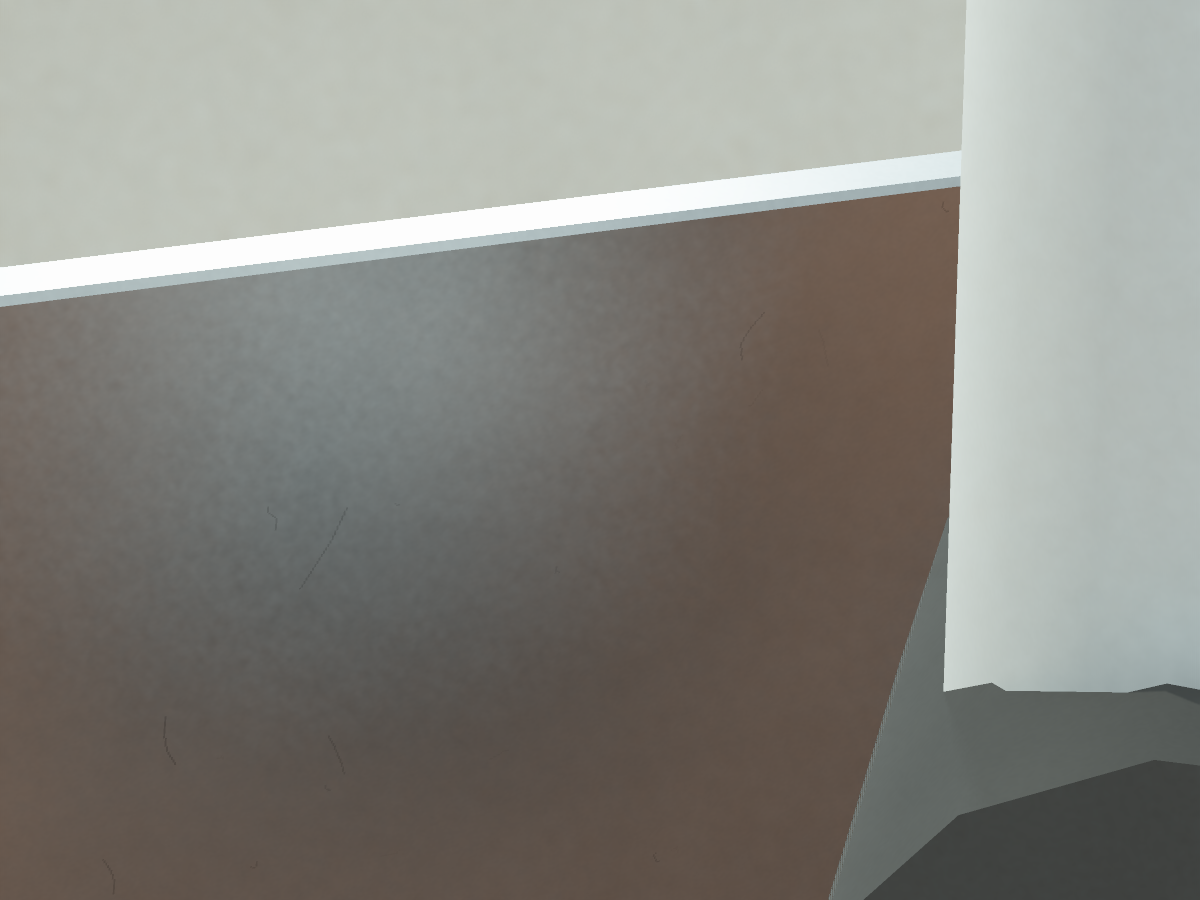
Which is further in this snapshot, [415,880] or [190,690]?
[415,880]

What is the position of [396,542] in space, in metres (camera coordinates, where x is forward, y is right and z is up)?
(0.537, -0.028, -0.013)

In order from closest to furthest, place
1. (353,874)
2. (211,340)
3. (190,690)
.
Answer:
(211,340) < (190,690) < (353,874)

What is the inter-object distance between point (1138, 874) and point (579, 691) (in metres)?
0.193

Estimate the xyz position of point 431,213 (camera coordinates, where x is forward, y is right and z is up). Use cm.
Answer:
(123.6, -5.4, 7.6)

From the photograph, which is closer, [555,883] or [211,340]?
[211,340]

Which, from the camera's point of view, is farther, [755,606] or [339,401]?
[755,606]

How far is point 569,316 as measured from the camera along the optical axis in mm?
523

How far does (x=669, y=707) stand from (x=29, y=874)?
9.9 centimetres

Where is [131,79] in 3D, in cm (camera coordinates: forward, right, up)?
(117.3, -14.2, 11.3)

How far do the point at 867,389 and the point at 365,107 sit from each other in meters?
0.674

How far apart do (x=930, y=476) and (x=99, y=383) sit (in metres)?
0.134

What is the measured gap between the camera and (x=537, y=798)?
579mm

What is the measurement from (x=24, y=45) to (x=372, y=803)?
2.061 feet

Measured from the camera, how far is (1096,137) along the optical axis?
1.232 ft

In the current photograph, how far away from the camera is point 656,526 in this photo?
55.4 cm

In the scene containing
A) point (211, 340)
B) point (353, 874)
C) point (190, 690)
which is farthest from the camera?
point (353, 874)

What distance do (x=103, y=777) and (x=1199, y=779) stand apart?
209 millimetres

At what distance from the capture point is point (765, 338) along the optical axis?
0.540 m

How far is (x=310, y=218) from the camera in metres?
1.218

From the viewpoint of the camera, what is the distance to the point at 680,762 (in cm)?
58.6

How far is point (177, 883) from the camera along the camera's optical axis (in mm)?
561

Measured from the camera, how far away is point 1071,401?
0.388 meters
